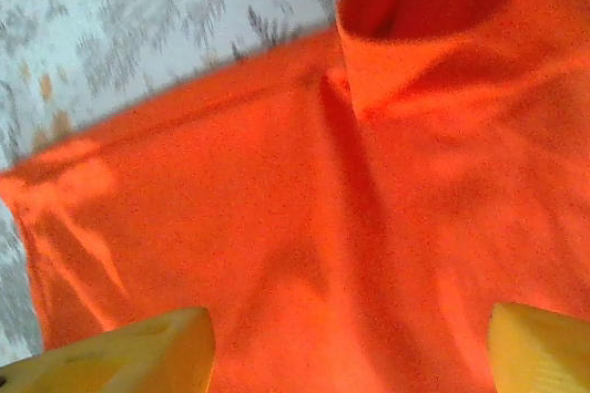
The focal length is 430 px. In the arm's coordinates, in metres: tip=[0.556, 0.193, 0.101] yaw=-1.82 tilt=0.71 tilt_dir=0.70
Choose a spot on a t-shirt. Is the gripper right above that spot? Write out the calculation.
T-shirt: at (430, 252)
Spot straight below the gripper: (470, 249)
Offset right in the image: about -0.015 m
Offset up in the image: about -0.004 m
Image right, in the arm's axes = (cos(yaw), sin(yaw)) = (cos(-1.82), sin(-1.82)) = (-0.247, -0.969)
Image up, in the arm's axes = (-sin(yaw), cos(yaw)) = (0.969, -0.247)
Move = offset right * image right + offset up * image up = -0.015 * (-0.247, -0.969) + (-0.004) * (0.969, -0.247) = (0.000, 0.016) m
Goal = tip + move = (0.556, 0.193) + (0.000, 0.016) = (0.556, 0.209) m
Distance to move = sqrt(0.000^2 + 0.016^2) = 0.016 m
Lined up (within 0.02 m)? 0.016 < 0.02, so yes
